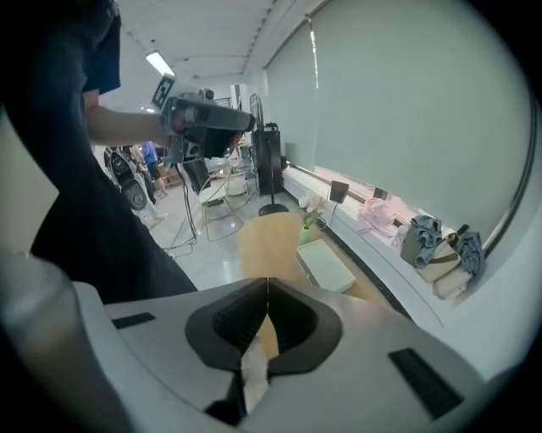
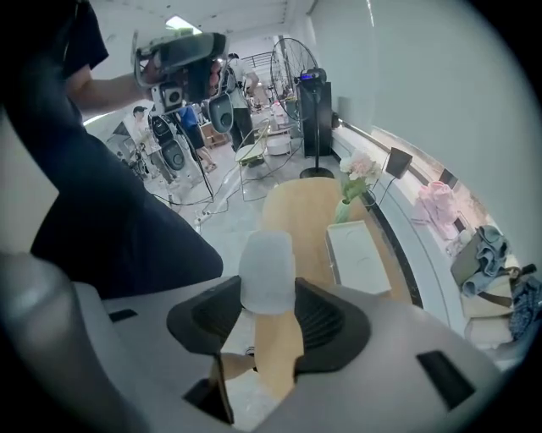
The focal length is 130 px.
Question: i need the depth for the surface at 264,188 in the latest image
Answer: approx. 64.0 inches

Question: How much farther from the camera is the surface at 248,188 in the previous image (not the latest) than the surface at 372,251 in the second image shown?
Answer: 94.1 inches

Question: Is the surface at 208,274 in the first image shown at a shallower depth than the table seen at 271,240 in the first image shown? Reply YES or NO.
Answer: NO

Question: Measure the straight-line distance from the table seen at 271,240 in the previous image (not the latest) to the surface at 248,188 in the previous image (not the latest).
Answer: approx. 85.1 inches

